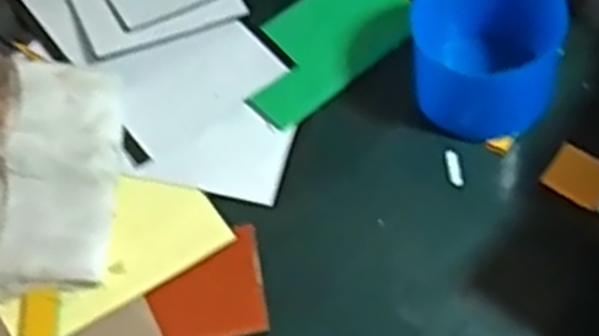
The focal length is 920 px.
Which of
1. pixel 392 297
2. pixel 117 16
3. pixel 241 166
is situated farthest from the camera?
pixel 117 16

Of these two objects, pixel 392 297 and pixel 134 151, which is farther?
pixel 134 151

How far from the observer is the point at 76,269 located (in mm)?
389

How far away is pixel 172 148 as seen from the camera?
0.42 m

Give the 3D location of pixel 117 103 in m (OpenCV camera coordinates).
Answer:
(-0.084, -0.029, 0.430)

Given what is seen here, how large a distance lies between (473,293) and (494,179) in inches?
2.26

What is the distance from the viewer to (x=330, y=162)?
1.365ft

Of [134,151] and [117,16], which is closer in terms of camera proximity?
[134,151]

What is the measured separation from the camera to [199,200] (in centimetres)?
40.7

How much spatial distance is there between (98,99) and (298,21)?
10.6 cm

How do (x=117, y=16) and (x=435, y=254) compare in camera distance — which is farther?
(x=117, y=16)

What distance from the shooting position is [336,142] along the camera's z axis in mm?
422

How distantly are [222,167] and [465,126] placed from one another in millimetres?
112

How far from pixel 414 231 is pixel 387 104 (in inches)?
2.64

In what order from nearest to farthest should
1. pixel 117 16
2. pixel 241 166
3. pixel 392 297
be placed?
1. pixel 392 297
2. pixel 241 166
3. pixel 117 16

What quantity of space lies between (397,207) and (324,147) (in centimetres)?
4.5

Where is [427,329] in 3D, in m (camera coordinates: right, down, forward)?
(0.052, 0.066, 0.367)

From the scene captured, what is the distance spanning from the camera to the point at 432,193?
0.40 metres

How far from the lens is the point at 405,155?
414 mm

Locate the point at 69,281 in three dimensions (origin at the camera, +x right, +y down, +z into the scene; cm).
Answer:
(-9.6, 4.8, 38.7)

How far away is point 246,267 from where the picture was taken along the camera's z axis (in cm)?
38.7

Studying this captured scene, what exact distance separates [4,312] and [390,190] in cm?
17.2

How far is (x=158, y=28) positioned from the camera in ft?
1.51
